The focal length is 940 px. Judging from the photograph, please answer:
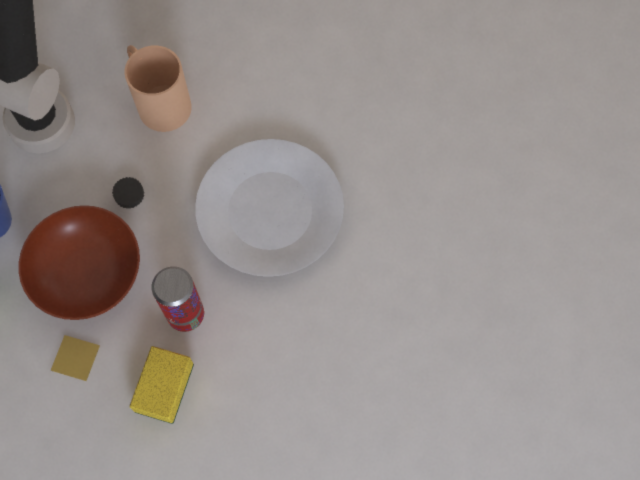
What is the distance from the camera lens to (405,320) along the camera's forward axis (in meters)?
1.317

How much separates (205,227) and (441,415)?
42.0 cm

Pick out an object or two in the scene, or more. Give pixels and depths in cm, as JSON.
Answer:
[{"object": "cap", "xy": [128, 192], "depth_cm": 136.7}, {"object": "can", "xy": [178, 298], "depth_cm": 118.7}]

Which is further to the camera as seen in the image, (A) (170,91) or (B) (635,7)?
(B) (635,7)

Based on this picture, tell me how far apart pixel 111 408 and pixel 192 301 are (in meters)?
0.197

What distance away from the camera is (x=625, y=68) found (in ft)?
4.780

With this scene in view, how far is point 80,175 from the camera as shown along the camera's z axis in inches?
54.77

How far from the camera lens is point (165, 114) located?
136.8 centimetres

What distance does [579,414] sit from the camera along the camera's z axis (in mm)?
1273

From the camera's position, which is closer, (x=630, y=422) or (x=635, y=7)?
(x=630, y=422)

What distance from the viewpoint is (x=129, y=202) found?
136.2cm

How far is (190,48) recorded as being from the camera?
1.466m

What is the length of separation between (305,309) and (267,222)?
0.461 feet

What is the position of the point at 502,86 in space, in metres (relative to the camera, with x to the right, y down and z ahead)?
(0.279, -0.235, 1.445)

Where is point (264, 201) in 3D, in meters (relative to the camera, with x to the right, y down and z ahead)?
(-0.081, -0.056, 1.374)

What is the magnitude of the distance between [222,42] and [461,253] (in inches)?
19.54

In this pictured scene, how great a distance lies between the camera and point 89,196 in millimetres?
1380

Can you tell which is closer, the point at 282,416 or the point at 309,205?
the point at 282,416
